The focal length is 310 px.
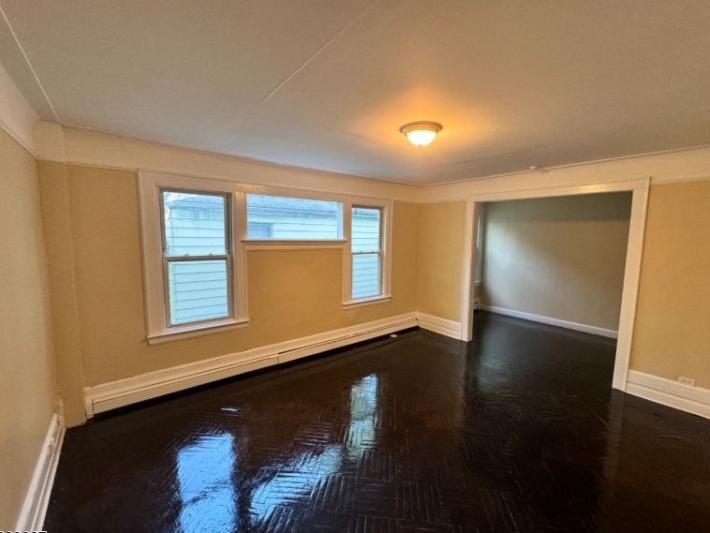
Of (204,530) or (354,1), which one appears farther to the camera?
(204,530)

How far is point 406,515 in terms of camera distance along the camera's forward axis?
6.36ft

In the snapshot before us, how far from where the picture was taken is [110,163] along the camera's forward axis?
2.86 meters

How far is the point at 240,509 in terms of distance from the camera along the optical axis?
1986 mm

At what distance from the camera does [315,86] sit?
5.97 feet

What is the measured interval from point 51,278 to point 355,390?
3.03 metres

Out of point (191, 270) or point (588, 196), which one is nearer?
point (191, 270)

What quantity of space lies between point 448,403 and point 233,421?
2.16 meters

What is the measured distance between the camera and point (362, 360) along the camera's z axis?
439 cm

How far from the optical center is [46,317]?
251 centimetres

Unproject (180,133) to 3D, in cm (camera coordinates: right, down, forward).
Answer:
(-155, -118, 276)

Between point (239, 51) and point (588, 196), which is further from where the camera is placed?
point (588, 196)

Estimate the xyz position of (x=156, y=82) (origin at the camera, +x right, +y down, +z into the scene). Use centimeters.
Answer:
(-116, -108, 182)

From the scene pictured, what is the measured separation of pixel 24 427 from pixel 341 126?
9.42ft

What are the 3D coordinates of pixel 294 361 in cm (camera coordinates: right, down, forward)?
(-83, 131, 428)

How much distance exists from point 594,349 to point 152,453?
5.87 m

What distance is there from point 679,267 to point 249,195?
15.6 ft

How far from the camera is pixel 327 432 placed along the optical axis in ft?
9.11

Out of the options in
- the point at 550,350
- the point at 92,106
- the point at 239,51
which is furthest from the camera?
the point at 550,350

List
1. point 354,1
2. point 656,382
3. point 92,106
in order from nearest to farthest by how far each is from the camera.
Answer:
point 354,1, point 92,106, point 656,382

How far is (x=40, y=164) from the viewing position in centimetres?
252

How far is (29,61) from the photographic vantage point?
5.24 ft

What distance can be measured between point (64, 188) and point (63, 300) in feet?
3.14
